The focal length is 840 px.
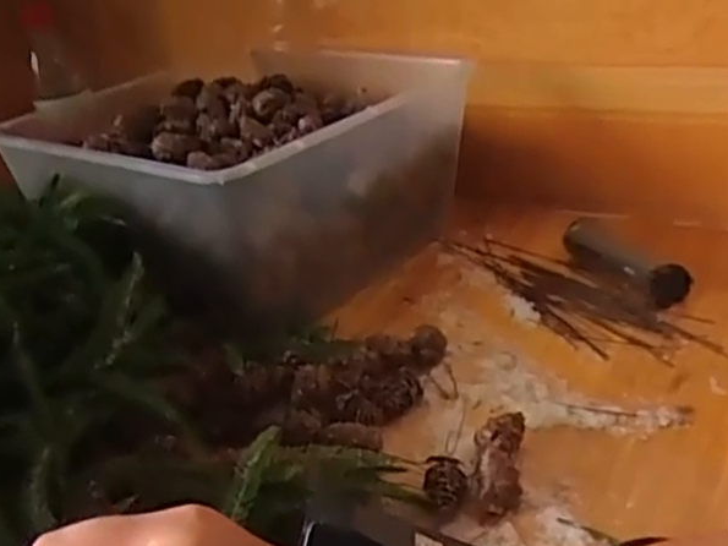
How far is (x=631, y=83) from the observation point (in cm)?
69.5

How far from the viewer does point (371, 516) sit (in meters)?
0.28

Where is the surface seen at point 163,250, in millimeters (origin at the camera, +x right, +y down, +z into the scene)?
(-143, -16, 602)

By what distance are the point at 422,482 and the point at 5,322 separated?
25.1 cm

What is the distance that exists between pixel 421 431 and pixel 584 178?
0.35 metres

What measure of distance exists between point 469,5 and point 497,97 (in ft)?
0.29

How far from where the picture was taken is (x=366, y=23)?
34.35 inches

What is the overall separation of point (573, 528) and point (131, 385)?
0.26m

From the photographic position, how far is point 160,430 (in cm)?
49.1

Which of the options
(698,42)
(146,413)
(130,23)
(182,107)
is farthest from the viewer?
(130,23)

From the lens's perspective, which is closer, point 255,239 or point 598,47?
point 255,239

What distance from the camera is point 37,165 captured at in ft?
2.15

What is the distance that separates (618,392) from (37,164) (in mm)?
458

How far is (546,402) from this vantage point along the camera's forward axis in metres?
0.51

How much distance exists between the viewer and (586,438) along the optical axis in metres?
0.48

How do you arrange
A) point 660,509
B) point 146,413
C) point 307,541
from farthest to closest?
1. point 146,413
2. point 660,509
3. point 307,541

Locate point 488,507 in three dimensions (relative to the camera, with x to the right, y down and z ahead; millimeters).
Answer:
(64, 120, 430)

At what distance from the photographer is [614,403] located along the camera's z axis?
19.65 inches

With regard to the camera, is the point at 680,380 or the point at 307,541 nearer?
the point at 307,541

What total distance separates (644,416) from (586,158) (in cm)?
32.0

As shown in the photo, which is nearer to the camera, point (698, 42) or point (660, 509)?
point (660, 509)

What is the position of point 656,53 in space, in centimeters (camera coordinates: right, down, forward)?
(23.7, -17.8, 67.7)

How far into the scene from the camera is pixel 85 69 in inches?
37.53
